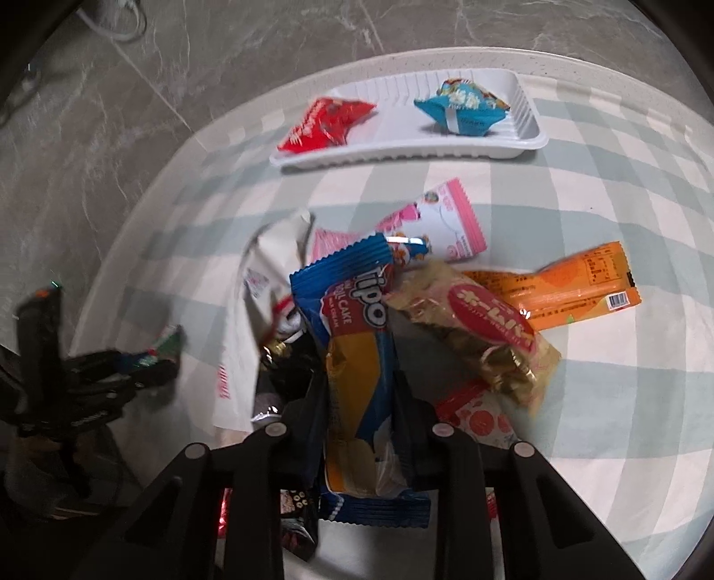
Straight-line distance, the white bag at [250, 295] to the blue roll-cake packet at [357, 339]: 9.1 centimeters.
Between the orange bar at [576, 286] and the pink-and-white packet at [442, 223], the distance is 8.6 centimeters.
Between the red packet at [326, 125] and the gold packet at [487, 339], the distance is 24.7 centimeters.
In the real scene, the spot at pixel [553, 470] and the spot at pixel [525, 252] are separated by 13.4 centimeters, point to point.
